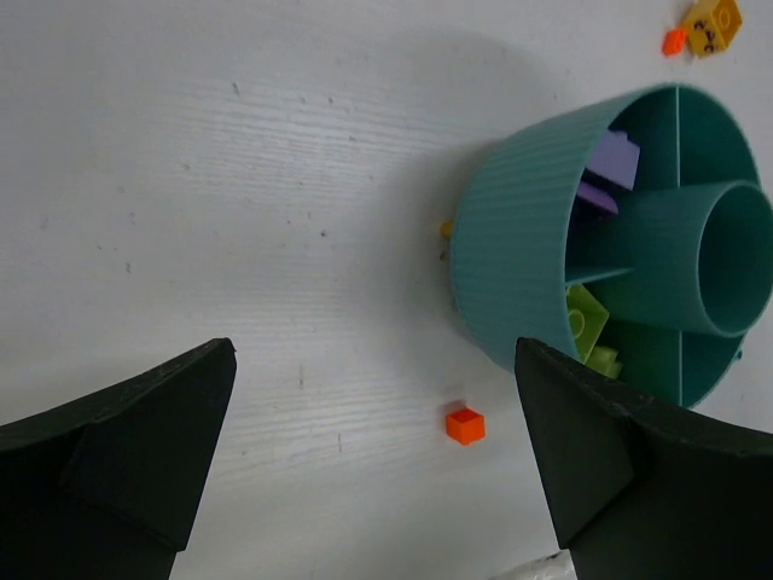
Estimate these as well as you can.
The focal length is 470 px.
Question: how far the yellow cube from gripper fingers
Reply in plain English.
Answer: The gap from the gripper tips to the yellow cube is around 35.5 cm.

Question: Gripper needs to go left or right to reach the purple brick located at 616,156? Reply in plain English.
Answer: Relative to my fingers, the purple brick located at 616,156 is on my right.

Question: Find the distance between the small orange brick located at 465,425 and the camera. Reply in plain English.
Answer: The distance from the camera to the small orange brick located at 465,425 is 26.2 cm.

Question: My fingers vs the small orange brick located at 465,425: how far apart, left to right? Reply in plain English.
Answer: For the fingers to line up with the small orange brick located at 465,425, the hand should shift 4.8 cm right.

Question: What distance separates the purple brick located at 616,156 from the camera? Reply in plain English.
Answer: The distance between the camera and the purple brick located at 616,156 comes out to 19.7 cm.

